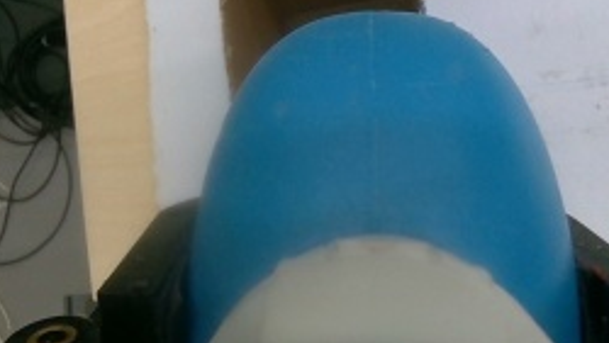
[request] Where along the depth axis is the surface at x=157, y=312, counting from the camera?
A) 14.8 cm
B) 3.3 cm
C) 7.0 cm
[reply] C) 7.0 cm
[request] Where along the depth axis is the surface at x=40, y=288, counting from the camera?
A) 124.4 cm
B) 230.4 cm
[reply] A) 124.4 cm
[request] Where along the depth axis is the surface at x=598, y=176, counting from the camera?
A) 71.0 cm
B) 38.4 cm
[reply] B) 38.4 cm
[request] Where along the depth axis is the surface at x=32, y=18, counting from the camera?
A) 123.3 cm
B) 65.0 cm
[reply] A) 123.3 cm
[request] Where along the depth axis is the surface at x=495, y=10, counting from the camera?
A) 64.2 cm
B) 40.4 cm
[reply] B) 40.4 cm
